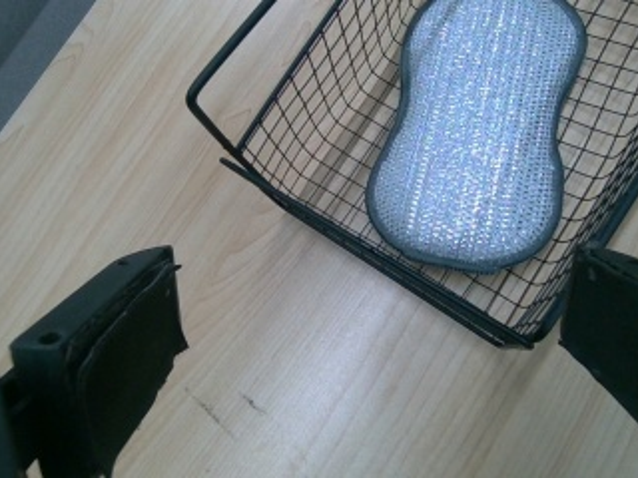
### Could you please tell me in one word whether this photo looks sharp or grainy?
Grainy

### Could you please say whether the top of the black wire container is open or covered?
Open at the top

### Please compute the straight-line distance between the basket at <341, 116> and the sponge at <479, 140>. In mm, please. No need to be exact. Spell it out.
Eighty-six millimetres

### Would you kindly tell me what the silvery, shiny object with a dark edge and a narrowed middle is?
A scrubbing sponge

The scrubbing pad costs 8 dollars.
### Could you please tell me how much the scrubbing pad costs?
The scrubbing pad costs 8 dollars.

